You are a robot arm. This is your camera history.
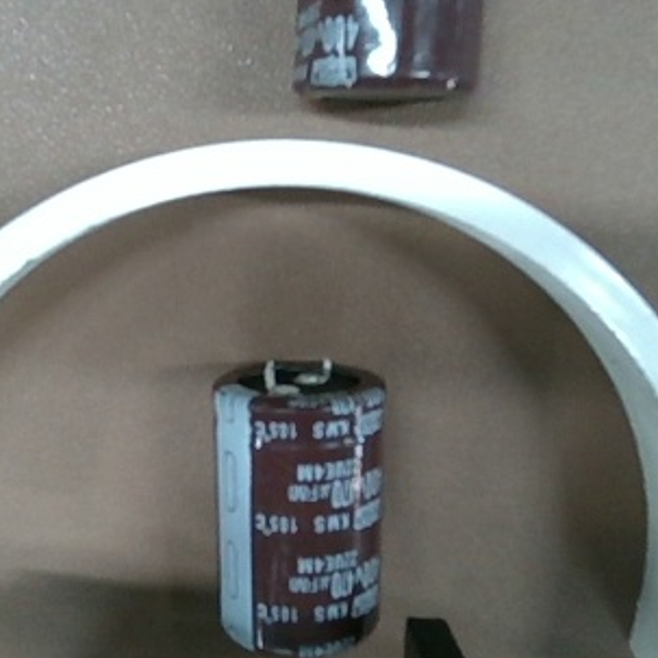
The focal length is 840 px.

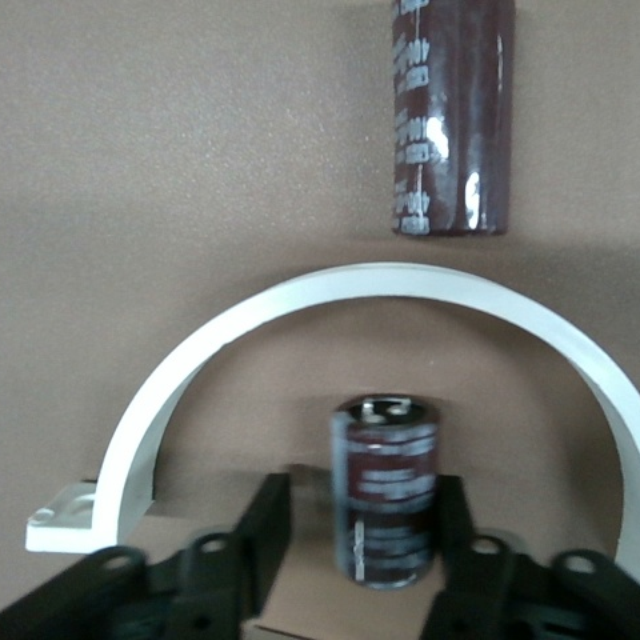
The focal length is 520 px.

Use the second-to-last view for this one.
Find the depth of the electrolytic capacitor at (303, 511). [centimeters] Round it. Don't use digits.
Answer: fourteen centimetres
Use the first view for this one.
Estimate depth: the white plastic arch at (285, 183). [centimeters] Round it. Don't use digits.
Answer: thirteen centimetres
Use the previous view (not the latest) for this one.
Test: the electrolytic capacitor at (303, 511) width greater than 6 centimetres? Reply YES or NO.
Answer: NO
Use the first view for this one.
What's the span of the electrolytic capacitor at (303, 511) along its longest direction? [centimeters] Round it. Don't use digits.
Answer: five centimetres
